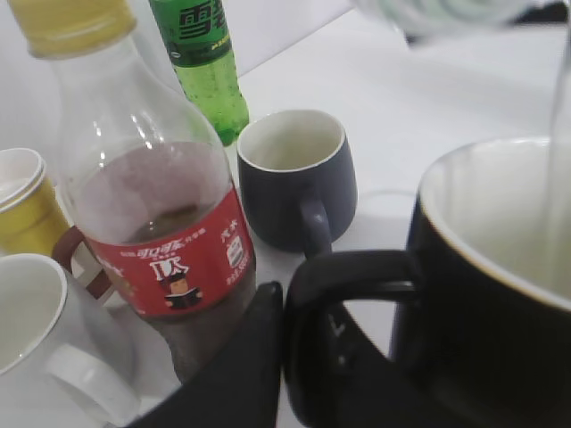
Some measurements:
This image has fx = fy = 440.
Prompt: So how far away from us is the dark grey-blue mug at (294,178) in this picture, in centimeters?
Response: 28.4 centimeters

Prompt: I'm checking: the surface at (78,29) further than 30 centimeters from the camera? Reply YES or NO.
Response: NO

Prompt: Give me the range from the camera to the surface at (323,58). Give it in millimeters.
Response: 560 millimeters

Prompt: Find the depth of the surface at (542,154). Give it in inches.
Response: 4.7 inches

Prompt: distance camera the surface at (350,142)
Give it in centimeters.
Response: 42.8 centimeters

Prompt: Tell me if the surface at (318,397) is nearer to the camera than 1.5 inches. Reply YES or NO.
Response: NO

